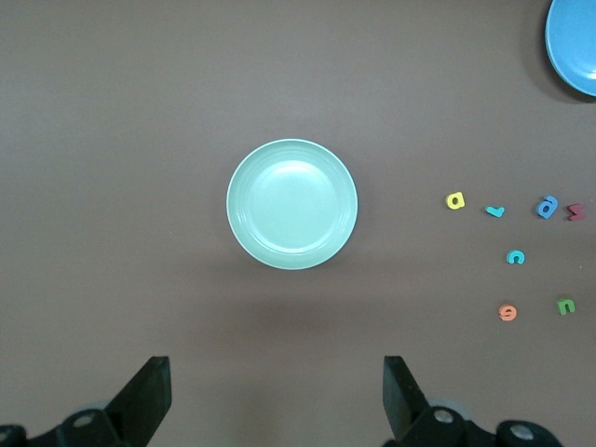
From where the picture was taken, the surface at (25, 380) is about 615 mm away.
From where the picture was taken, the surface at (298, 20) is about 529 mm away.
From where the picture was taken, the surface at (552, 263) is about 576 mm away.
